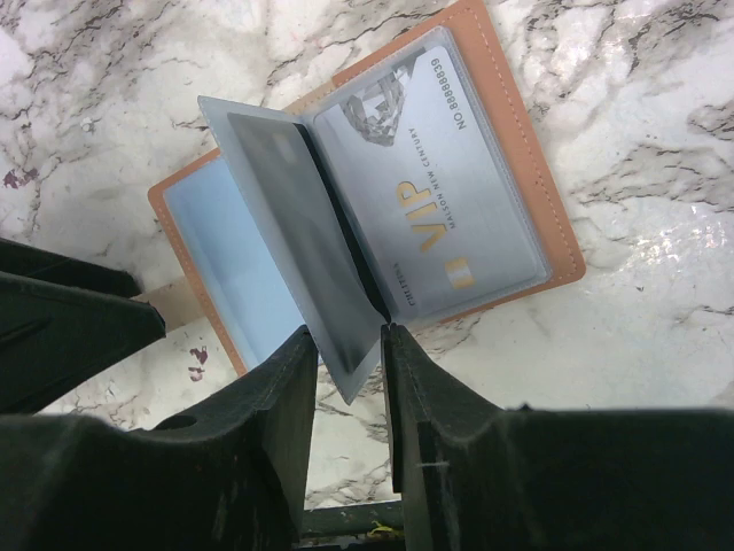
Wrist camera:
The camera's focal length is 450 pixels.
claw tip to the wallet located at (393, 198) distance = 58 mm
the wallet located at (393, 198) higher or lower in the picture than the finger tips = higher
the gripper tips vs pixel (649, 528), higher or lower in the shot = higher
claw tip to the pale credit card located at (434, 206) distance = 59 mm
